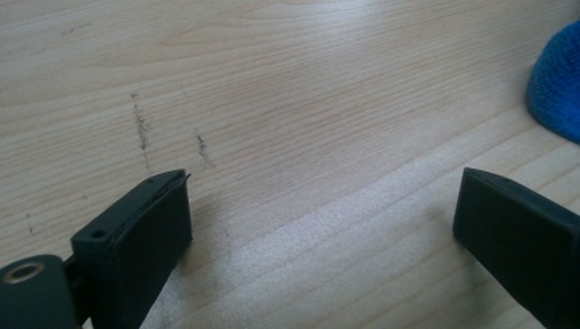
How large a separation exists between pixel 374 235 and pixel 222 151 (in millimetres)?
63

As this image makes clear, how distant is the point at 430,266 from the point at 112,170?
117mm

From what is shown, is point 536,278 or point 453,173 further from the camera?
point 453,173

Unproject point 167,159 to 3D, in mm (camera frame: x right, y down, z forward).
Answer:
(-47, -2, 113)

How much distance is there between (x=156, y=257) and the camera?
0.228ft

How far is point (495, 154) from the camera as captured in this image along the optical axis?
0.11 m

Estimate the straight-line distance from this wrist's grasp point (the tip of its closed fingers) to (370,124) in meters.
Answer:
0.03

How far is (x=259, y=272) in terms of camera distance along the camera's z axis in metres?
0.09

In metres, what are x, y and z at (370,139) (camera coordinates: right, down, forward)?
(0.031, -0.010, 0.115)

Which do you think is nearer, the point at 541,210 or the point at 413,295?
the point at 541,210

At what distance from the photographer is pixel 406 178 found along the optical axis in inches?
4.23

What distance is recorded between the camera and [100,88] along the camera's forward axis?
0.13m

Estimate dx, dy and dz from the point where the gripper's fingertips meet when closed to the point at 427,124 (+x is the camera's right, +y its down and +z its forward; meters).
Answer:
(0.045, -0.023, 0.004)

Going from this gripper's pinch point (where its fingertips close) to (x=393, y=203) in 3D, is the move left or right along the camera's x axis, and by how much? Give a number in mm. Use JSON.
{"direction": "right", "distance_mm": 26}

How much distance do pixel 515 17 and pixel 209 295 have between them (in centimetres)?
18.2

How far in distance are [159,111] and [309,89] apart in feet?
0.21

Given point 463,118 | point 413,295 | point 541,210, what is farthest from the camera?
point 463,118

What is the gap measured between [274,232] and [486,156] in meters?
0.08

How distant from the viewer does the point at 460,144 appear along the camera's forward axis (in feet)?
0.37

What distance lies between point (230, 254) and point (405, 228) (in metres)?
0.06

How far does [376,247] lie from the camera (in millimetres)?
97

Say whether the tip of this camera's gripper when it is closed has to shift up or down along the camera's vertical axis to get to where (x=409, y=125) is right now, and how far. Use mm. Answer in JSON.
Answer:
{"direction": "up", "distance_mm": 23}

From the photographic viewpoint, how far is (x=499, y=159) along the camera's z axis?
0.360 feet

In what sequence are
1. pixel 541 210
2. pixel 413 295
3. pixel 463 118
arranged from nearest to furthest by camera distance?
pixel 541 210
pixel 413 295
pixel 463 118

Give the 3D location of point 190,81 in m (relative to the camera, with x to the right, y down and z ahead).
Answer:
(-0.044, -0.036, 0.129)

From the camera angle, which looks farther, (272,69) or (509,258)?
(272,69)

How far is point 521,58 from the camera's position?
131mm
